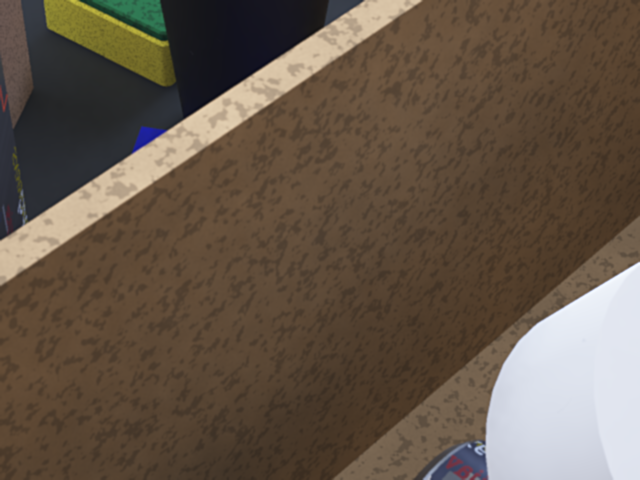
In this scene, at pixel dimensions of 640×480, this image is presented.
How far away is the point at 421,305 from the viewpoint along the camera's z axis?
54.7 cm

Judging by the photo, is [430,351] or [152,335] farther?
[430,351]

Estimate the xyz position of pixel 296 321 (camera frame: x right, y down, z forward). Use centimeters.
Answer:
(-0.7, 2.5, 48.1)

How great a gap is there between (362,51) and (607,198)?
23.5 centimetres

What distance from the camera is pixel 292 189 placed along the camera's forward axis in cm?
43.1

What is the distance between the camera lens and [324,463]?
56.4 centimetres

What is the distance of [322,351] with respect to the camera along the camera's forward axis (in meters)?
0.507

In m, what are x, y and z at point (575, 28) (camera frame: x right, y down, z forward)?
(0.083, -0.068, 0.509)

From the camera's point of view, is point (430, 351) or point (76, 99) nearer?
point (430, 351)

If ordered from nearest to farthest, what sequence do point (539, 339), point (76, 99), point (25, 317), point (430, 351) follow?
point (25, 317), point (539, 339), point (430, 351), point (76, 99)

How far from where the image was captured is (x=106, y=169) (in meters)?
0.680

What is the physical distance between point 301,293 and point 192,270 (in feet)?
0.206

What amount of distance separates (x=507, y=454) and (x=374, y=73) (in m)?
0.108

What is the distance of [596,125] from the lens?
22.51 inches

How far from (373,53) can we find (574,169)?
0.589 feet

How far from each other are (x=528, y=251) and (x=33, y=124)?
0.236 m

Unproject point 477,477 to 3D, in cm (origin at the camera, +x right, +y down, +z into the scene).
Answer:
(4.7, 7.0, 46.7)

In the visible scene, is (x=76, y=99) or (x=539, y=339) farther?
(x=76, y=99)

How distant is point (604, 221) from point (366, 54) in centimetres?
24.6

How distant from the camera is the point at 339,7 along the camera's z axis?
753mm

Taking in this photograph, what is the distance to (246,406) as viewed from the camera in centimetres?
48.9

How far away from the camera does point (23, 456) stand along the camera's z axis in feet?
1.335

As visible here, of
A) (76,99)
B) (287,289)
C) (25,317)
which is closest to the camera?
(25,317)
